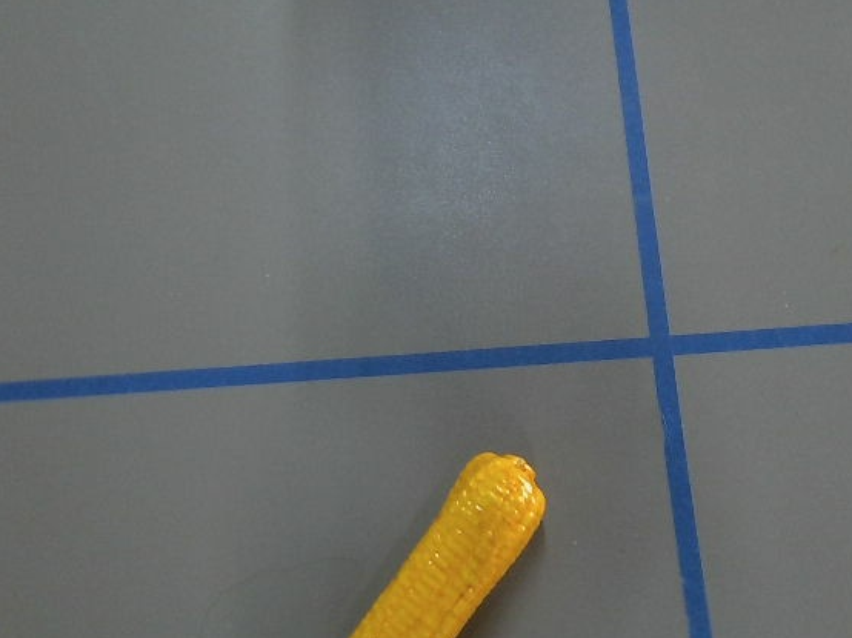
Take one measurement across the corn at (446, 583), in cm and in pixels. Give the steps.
True span ≈ 3.4 cm
Endpoints: (409, 558), (477, 605)
Span in the image = sqrt((477 - 409)^2 + (605 - 558)^2) = 83 px
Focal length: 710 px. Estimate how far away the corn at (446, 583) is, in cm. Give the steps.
Distance = focal length * true span / span in the image = 710 * 3.4 / 83 = 29.1 cm
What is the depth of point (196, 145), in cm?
36.6
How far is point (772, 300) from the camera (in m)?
0.328
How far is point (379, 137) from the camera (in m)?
0.363
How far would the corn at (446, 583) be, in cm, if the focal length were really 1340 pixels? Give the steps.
Distance = focal length * true span / span in the image = 1340 * 3.4 / 83 = 54.9 cm
